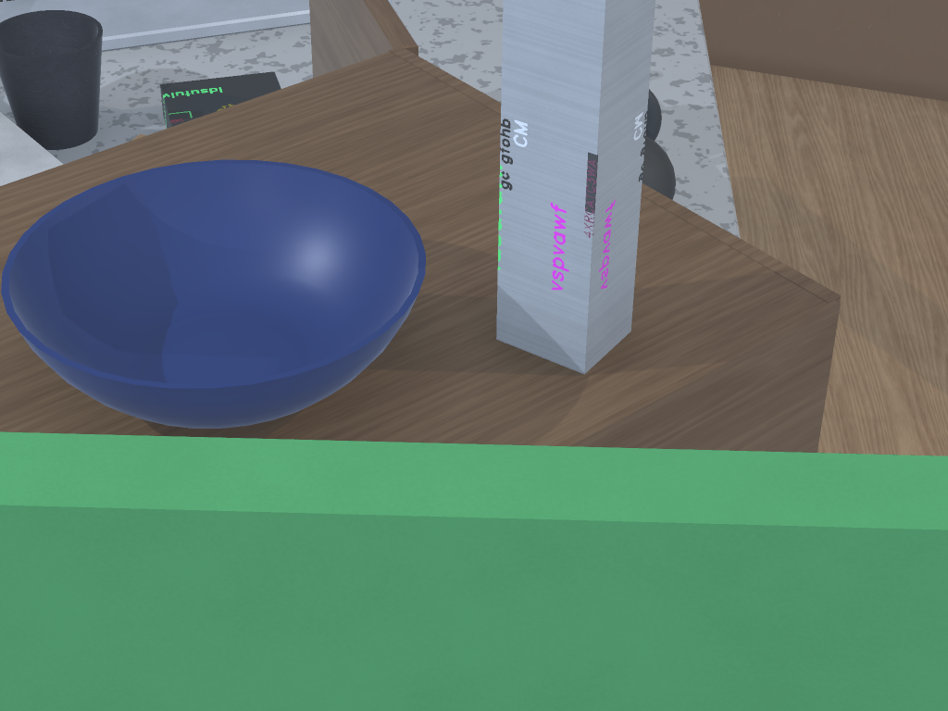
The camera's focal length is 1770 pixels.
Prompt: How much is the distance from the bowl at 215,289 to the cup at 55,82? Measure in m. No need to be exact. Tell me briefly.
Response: About 0.5 m, straight-line.

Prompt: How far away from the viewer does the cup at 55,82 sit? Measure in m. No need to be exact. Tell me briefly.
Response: I'd say 1.2 m.

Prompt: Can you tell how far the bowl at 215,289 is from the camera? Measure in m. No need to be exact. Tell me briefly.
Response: Somewhere near 0.8 m.

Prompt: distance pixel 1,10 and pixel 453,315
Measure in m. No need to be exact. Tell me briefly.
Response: About 0.8 m apart.

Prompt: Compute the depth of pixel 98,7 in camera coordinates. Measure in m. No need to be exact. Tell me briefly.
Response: I'd say 1.4 m.

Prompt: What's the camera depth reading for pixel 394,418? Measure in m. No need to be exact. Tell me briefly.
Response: 0.7 m.

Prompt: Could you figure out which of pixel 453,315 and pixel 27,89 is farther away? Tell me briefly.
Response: Pixel 27,89.

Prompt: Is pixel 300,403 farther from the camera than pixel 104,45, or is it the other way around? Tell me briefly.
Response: Pixel 104,45 lies farther out.

